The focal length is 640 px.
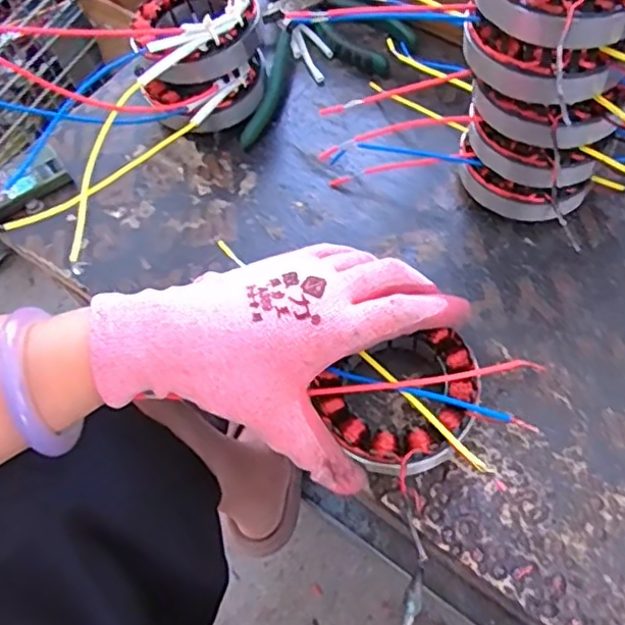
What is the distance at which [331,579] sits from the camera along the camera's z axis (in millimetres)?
840

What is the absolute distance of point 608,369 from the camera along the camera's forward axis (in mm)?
349

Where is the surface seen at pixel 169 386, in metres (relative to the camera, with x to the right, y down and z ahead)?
(-0.062, 0.032, 0.291)

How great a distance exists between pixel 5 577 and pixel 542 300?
317 mm

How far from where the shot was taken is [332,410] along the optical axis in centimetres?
33.0

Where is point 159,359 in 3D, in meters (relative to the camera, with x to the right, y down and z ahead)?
(-0.065, 0.020, 0.286)

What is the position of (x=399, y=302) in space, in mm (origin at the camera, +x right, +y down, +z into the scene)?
(43, -5, 314)

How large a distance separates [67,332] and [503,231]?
0.26 m

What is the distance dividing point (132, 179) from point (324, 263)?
19.2 cm

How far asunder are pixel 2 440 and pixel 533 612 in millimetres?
254

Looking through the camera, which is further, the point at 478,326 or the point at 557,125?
the point at 478,326

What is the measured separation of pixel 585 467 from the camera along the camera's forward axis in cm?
32.6

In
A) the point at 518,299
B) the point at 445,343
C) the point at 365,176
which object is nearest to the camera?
the point at 445,343

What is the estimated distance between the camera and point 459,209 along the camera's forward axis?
0.41 metres

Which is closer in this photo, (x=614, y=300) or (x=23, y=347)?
(x=23, y=347)

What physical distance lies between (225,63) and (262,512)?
0.46 meters

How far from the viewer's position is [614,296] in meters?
0.37

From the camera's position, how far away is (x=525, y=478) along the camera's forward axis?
32.7 centimetres

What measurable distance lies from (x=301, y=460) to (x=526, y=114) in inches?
8.27

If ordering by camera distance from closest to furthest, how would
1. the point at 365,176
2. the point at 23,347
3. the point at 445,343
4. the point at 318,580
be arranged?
the point at 23,347, the point at 445,343, the point at 365,176, the point at 318,580

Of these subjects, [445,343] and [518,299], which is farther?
[518,299]

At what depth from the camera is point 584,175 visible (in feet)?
1.17

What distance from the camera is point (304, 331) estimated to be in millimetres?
297
